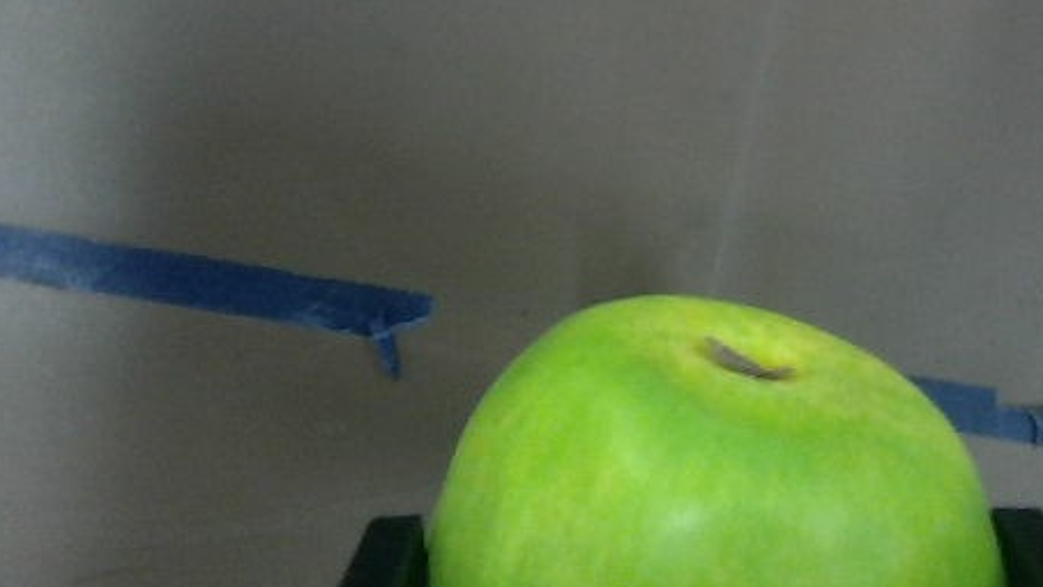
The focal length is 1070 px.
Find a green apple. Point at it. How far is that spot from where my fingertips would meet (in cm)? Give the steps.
Where the fingertips would meet: pixel (701, 548), depth ≈ 16.0 cm
Green apple: pixel (707, 512), depth ≈ 12.9 cm
Ahead = object depth - fingertip depth = 12.9 - 16.0 = -3.1 cm
Right of the fingertips ≈ -0.2 cm
Down from the fingertips ≈ -1.6 cm
Distance = sqrt(ahead^2 + right^2 + down^2) = sqrt((-3.1)^2 + (-0.2)^2 + (-1.6)^2) = 3.5 cm
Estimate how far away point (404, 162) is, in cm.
19.4
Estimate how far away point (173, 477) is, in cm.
20.3
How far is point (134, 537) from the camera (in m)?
0.20
